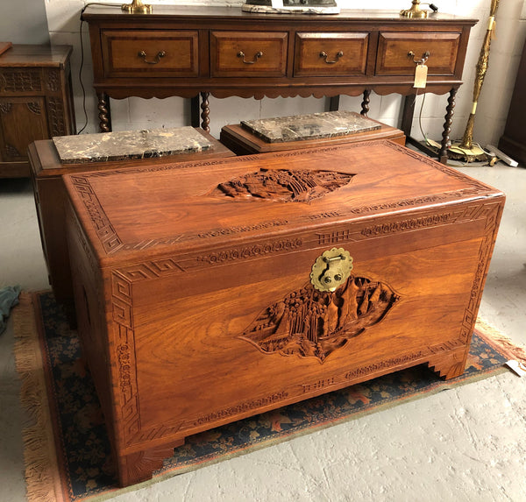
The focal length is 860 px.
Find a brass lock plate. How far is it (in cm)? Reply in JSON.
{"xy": [331, 270], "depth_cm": 203.0}
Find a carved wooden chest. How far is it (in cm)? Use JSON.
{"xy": [268, 281], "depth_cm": 198.8}
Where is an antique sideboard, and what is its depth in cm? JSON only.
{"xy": [272, 58], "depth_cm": 351.4}
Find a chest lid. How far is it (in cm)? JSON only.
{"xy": [257, 197], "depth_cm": 212.2}
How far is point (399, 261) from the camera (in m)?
2.13
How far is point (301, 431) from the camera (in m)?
2.19
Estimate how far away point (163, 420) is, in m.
2.00
